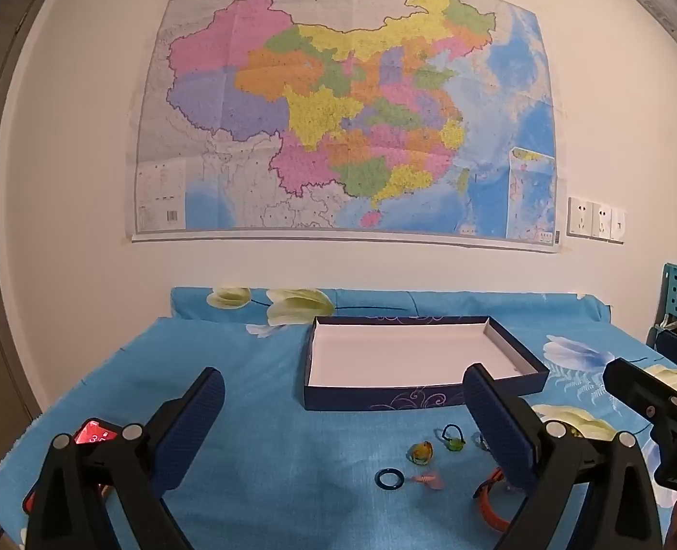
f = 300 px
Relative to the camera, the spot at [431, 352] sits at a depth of 40.4 cm.
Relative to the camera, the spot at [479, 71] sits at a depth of 44.1 cm.
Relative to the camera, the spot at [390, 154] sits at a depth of 49.0 cm.
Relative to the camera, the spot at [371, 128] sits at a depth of 47.8 cm.
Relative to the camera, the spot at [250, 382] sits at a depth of 32.5 cm.
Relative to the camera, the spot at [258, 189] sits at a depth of 50.9 cm.
